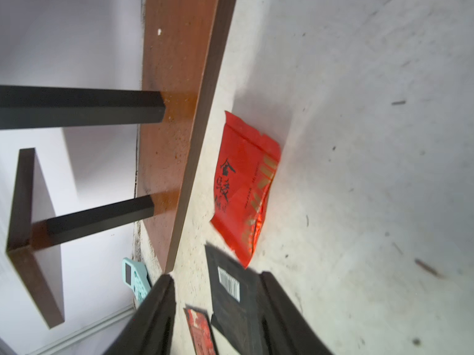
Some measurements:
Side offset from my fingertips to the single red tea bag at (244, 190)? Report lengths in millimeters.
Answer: 21mm right, approximately.
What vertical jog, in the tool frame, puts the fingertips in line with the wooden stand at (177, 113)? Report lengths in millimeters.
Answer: It's 38mm up.
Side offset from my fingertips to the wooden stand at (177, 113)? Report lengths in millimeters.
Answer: 38mm left, approximately.
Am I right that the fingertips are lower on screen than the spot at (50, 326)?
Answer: No.
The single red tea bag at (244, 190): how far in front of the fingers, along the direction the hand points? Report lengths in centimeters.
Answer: Roughly 6.4cm ahead of the tips.
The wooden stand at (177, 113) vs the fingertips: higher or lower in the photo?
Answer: In the photo, the wooden stand at (177, 113) appears higher than the fingertips.
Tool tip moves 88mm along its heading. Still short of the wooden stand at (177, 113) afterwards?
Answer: Yes
